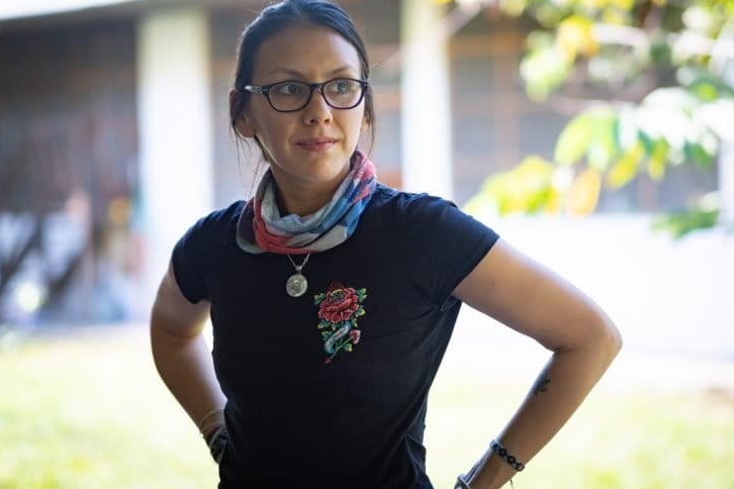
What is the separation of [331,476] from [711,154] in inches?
101

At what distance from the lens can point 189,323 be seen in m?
1.93

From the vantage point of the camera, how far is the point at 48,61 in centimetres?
1018

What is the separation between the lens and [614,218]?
7.99 m

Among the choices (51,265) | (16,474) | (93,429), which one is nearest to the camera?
(16,474)

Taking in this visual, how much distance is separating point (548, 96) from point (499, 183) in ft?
14.2

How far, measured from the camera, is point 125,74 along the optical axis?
986 cm

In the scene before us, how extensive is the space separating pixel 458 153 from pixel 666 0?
3.34m

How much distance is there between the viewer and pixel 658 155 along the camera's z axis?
3.39 meters

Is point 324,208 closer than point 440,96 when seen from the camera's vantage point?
Yes

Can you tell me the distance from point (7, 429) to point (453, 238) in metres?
4.80

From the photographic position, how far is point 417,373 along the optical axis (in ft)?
4.99

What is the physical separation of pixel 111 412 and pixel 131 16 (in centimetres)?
498

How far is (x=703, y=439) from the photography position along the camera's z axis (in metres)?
5.06

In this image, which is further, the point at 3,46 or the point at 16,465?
the point at 3,46

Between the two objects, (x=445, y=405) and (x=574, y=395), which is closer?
(x=574, y=395)

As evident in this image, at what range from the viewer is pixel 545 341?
154cm

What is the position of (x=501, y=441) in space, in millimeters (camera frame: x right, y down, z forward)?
(222, 323, 1608)

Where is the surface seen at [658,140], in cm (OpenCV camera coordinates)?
(100, -36, 336)

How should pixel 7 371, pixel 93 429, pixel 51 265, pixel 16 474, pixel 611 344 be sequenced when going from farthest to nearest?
pixel 51 265, pixel 7 371, pixel 93 429, pixel 16 474, pixel 611 344

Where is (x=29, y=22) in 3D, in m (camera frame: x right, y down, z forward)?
(-3.20, -2.11, 9.28)

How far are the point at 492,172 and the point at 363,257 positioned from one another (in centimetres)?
702

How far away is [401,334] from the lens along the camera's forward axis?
1.49m
